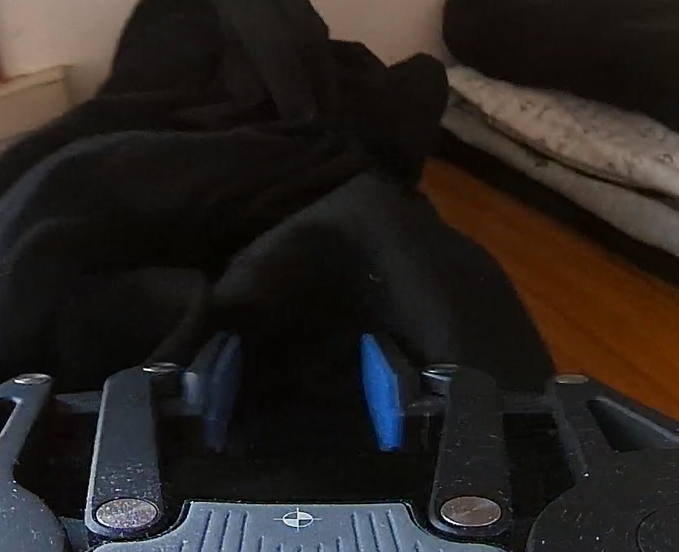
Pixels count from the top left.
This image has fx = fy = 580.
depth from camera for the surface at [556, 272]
I'd estimate 300 millimetres.
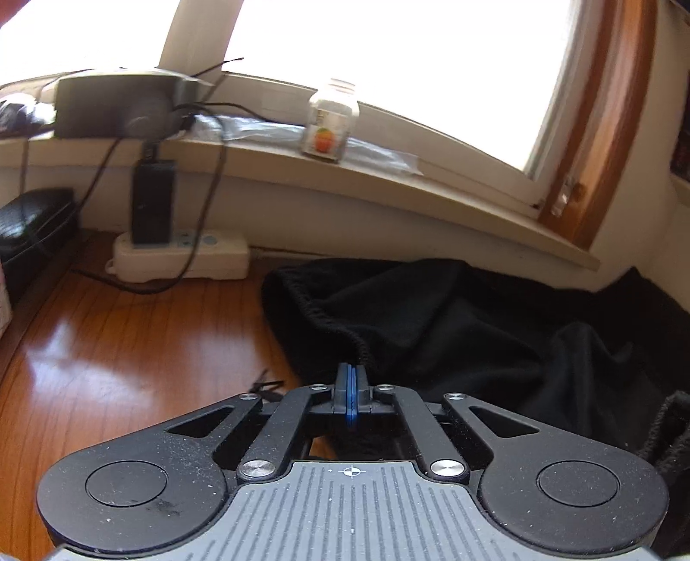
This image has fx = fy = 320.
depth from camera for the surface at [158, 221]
I'd estimate 229 millimetres.
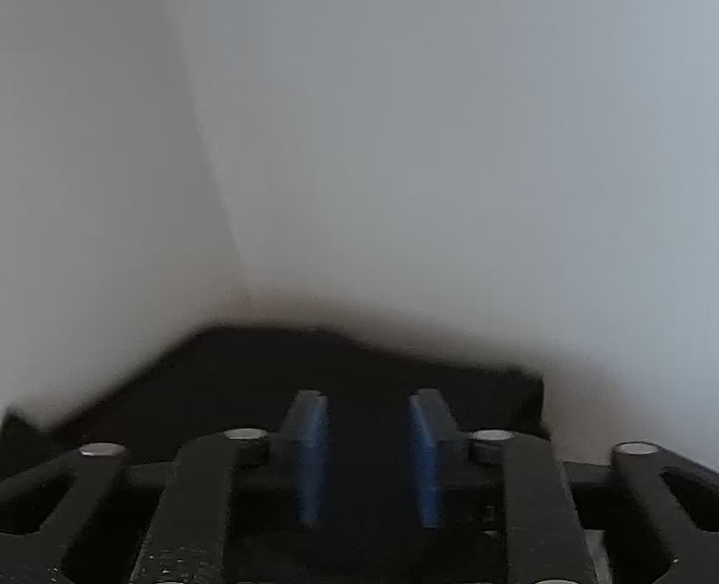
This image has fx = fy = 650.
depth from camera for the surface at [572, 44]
I'd estimate 309 millimetres.
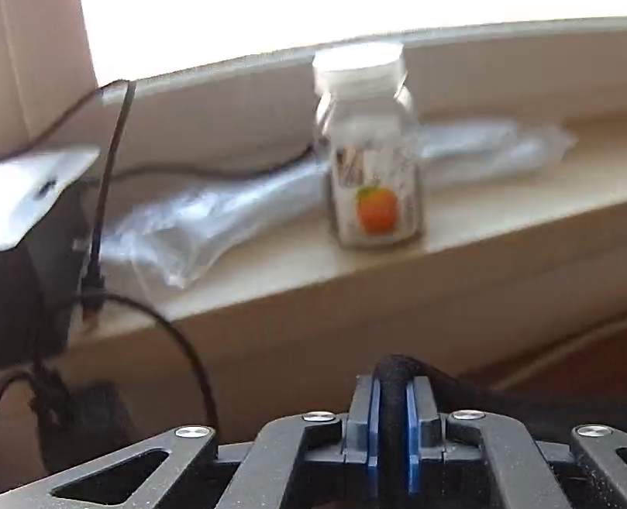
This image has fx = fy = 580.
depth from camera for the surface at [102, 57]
I'd estimate 328 millimetres.
